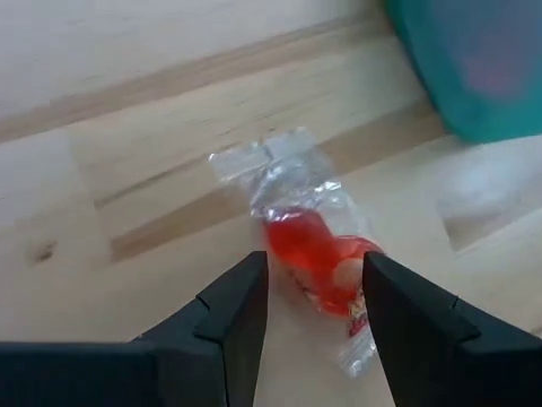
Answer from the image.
> Between the point at column 470, row 157 and the point at column 173, row 77, what's the distance (cm)? Reply in plain English.
roughly 11.7 centimetres
> Where along the depth axis is the point at column 366, row 133, counting from the camera (cm)? Reply in plain English.
13.4 centimetres.
> Compare the depth of the point at column 470, row 157 and the point at column 85, row 317. Which is farther? Reply in plain English.
Probably the point at column 470, row 157.
> Which is nearest the camera out of the point at column 173, row 77 and the point at column 246, row 325? Reply in plain English.
The point at column 246, row 325 is in front.
